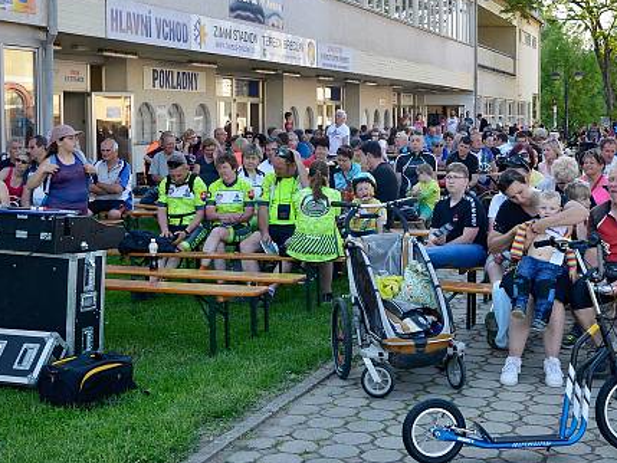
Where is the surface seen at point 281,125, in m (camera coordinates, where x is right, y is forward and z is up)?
(-0.77, 28.32, 2.99)

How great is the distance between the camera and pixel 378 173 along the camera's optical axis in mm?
12184

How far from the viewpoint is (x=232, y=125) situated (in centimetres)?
2580

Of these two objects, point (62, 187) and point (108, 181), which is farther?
point (108, 181)

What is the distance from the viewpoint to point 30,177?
448 inches

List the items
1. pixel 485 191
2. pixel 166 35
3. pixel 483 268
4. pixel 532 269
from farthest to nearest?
pixel 166 35 → pixel 485 191 → pixel 483 268 → pixel 532 269

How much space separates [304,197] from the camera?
946cm

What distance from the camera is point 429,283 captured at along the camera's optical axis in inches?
285

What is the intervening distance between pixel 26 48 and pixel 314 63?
1144 centimetres

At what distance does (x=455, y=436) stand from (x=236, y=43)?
17.2 meters

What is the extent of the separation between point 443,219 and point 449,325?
2238 millimetres

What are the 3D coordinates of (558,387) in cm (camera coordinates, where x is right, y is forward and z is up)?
(176, 701, -110)

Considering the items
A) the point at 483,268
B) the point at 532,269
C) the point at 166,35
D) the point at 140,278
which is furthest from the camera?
the point at 166,35

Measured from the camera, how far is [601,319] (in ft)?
18.4

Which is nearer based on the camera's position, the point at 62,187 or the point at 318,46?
the point at 62,187

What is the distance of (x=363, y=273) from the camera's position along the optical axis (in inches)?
282

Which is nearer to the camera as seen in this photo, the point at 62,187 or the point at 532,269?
the point at 532,269

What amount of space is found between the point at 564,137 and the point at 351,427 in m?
43.9

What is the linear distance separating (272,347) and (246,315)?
58.9 inches

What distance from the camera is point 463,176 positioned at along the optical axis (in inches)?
346

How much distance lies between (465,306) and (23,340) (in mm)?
5026

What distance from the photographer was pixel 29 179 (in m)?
11.4

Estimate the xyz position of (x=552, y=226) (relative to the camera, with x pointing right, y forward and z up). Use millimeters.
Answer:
(1737, 7026, 34)
